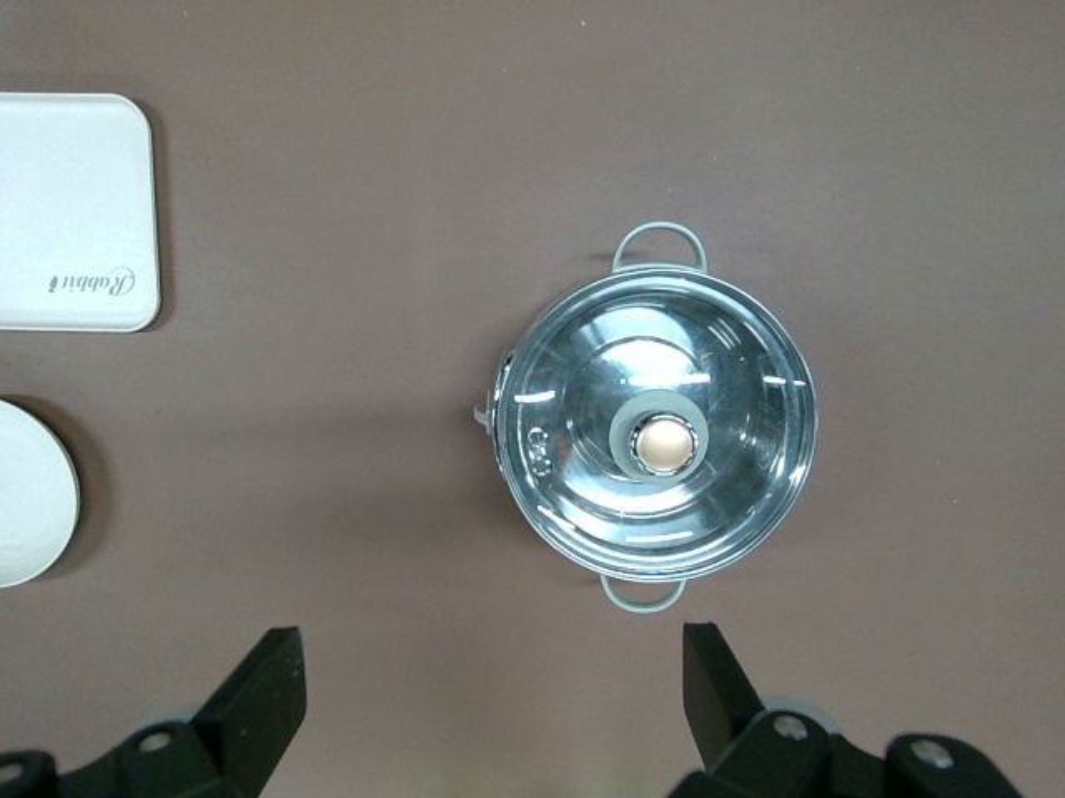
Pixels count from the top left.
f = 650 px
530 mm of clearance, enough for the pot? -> yes
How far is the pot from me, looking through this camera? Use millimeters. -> approximately 443 mm
